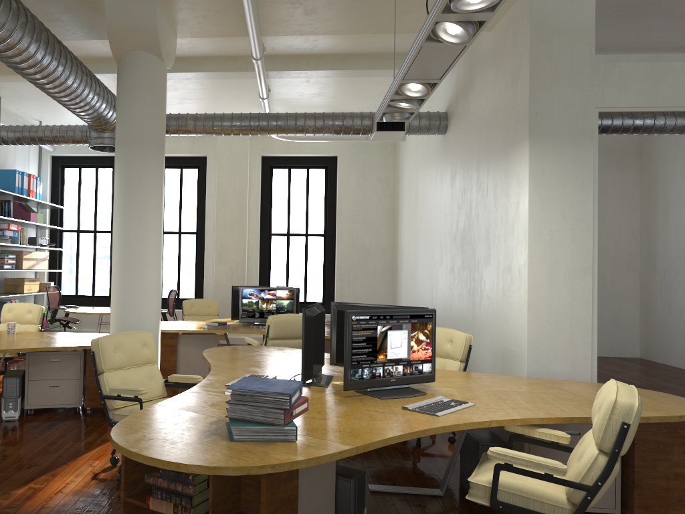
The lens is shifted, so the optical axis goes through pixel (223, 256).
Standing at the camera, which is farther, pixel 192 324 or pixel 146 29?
pixel 192 324

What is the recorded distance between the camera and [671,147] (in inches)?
421

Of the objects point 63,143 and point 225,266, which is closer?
point 63,143

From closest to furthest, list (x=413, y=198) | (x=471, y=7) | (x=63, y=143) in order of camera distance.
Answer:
1. (x=471, y=7)
2. (x=63, y=143)
3. (x=413, y=198)

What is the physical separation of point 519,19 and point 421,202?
4337 millimetres

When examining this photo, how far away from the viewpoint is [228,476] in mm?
2764

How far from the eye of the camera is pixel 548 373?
519cm

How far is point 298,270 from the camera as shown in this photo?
20.0 metres

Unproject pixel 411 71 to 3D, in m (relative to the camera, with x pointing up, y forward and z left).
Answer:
(1.24, 3.99, -1.26)

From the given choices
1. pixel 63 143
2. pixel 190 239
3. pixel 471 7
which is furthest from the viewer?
pixel 190 239

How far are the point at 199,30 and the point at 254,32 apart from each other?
2.19 ft

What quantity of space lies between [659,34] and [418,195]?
378 centimetres

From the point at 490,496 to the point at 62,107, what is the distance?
9.87m

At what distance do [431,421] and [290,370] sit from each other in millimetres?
1637

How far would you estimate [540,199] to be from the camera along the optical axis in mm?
5232

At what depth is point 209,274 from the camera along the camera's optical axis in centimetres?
1253

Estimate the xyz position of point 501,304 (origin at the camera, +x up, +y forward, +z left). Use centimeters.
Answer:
(-47, 586, -274)

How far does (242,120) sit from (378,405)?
561cm

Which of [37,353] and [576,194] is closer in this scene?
[576,194]

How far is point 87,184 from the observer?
18.6 metres

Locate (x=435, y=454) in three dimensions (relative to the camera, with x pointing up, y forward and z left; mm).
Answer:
(-1679, 5040, -1800)

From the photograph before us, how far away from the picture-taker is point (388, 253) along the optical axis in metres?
12.1

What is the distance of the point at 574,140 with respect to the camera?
5.21 metres
